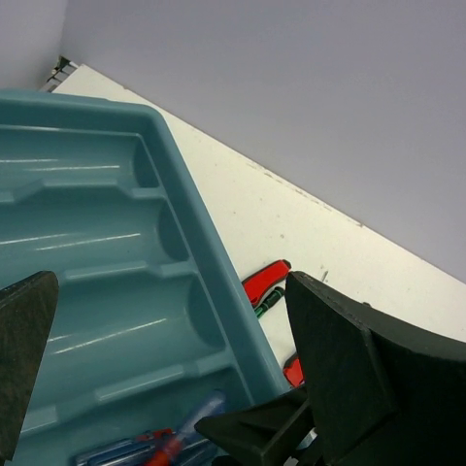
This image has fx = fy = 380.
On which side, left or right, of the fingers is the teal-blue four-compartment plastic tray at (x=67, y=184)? left
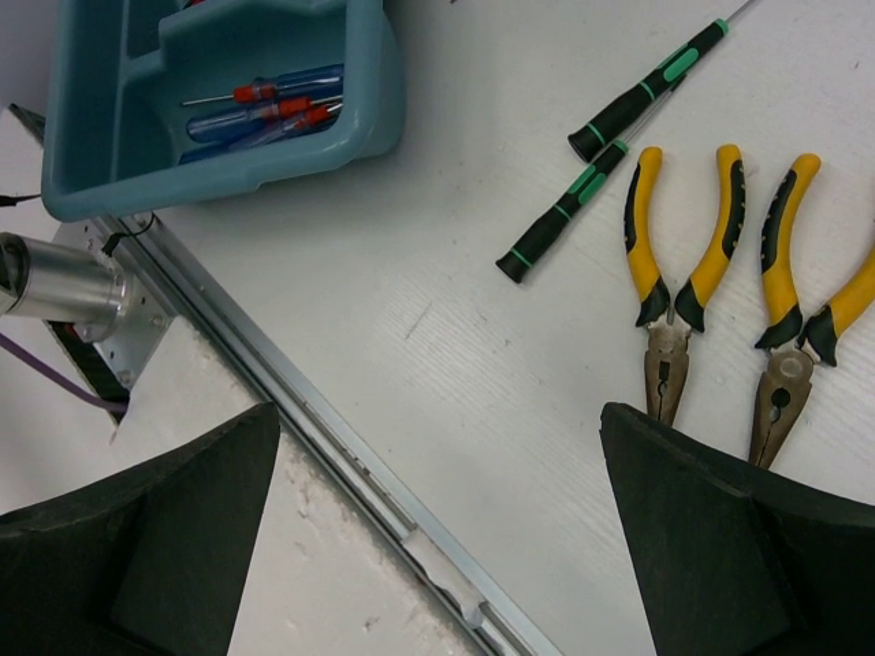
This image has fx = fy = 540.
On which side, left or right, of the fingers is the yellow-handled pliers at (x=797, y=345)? right
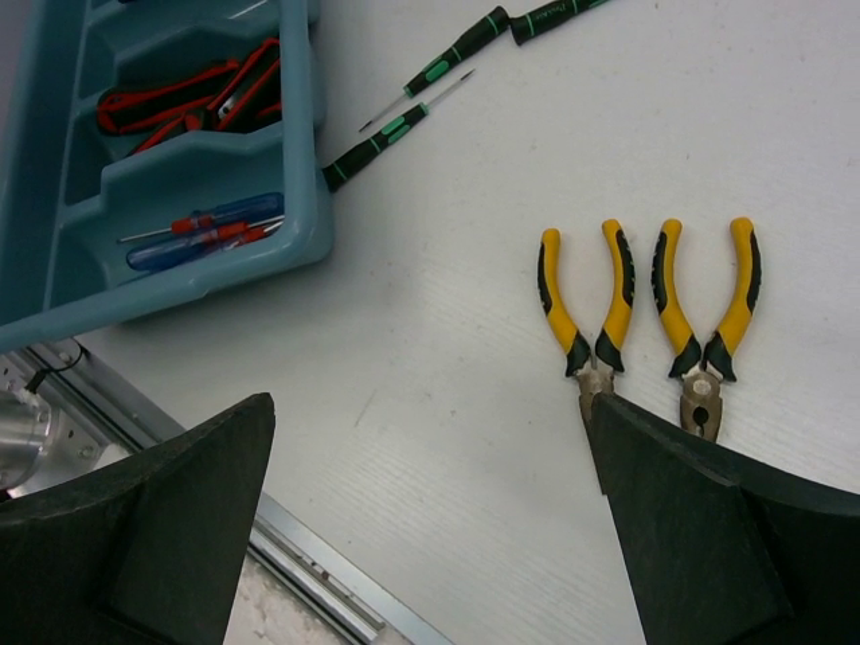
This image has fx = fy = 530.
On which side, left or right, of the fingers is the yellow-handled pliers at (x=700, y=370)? right
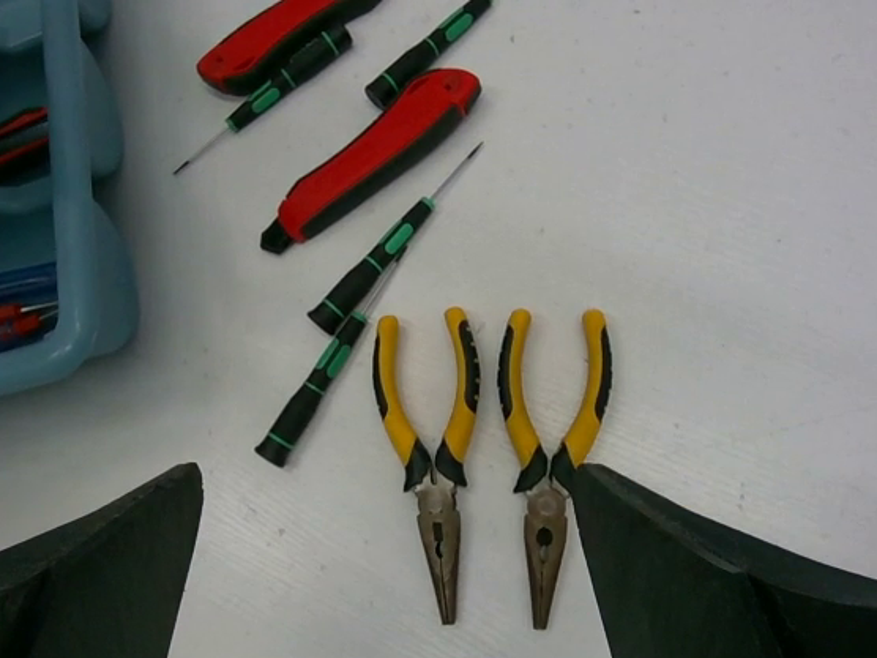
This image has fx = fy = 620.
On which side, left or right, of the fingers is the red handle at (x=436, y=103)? right
